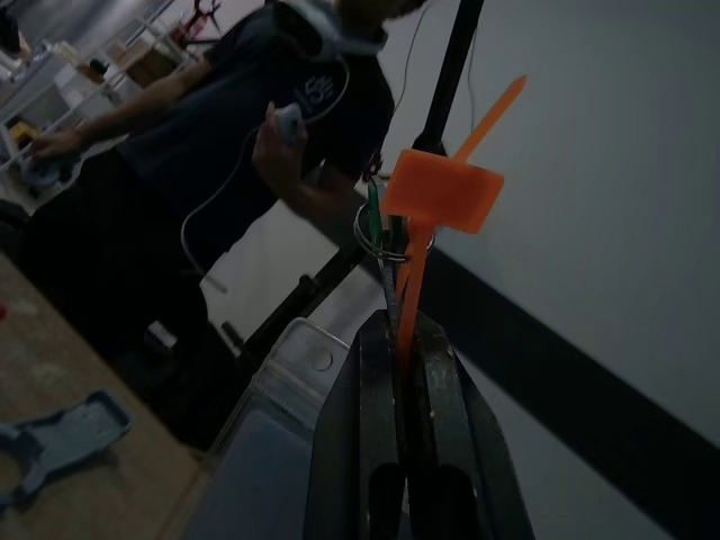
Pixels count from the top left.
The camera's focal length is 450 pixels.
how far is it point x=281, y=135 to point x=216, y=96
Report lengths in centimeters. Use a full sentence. The actual distance between point x=281, y=135 and point x=216, y=96 is close to 20 centimeters.
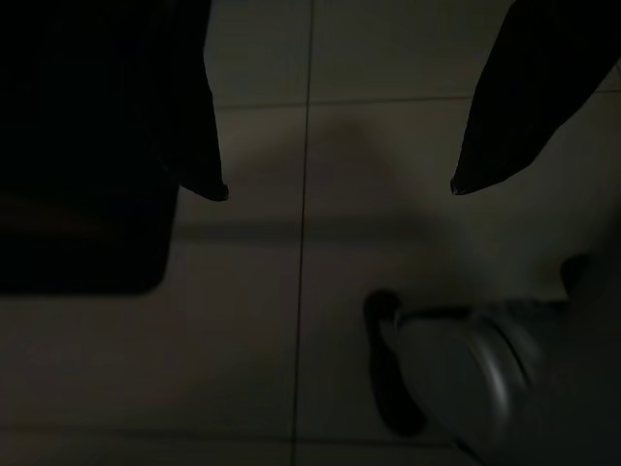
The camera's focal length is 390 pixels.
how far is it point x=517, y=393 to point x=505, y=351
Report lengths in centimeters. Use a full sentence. The actual distance between point x=517, y=393 and point x=505, y=351 is close to 2 centimeters.
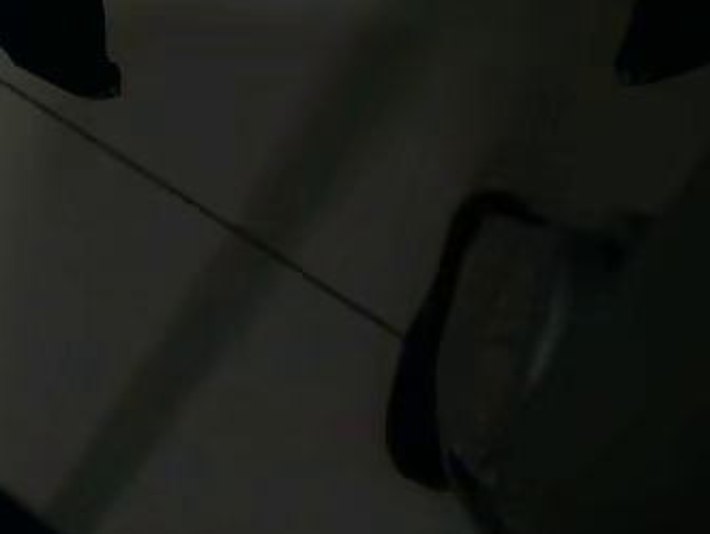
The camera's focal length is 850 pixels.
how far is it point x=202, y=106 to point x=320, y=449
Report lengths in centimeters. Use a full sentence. The actual distance between point x=202, y=106 and point x=320, y=449 is close to 26 centimeters.
